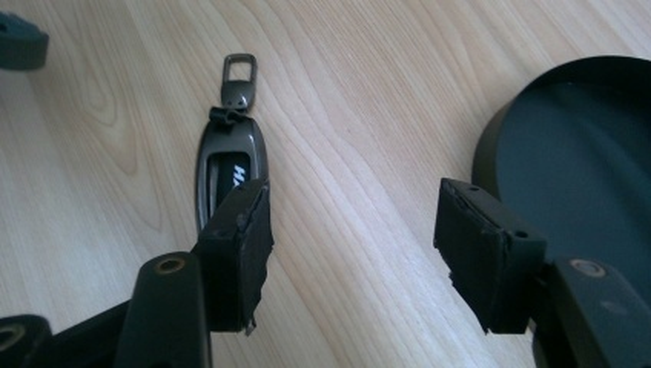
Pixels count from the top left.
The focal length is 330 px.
the fob at [229, 161] depth - 19.1 centimeters.
true distance point [373, 186] to the fob at [229, 161] - 8.7 centimeters.
point [413, 192] depth estimate - 20.4 centimeters.
nearer of point [252, 54] and point [229, 112] - Point [229, 112].
point [413, 192] → point [36, 224] length - 22.5 centimeters.
point [186, 92] observed depth - 21.7 centimeters.
point [36, 224] camera distance - 19.5 centimeters.
point [286, 43] camera distance - 22.7 centimeters.
